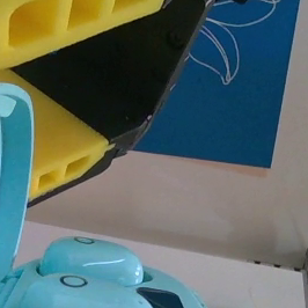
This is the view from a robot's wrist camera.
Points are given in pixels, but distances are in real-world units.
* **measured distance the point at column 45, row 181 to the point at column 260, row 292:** 54.6 cm
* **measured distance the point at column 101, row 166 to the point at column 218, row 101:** 57.1 cm
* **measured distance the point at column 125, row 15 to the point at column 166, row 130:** 64.9 cm
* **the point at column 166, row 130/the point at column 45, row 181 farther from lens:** the point at column 166, row 130
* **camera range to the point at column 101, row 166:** 16.2 cm
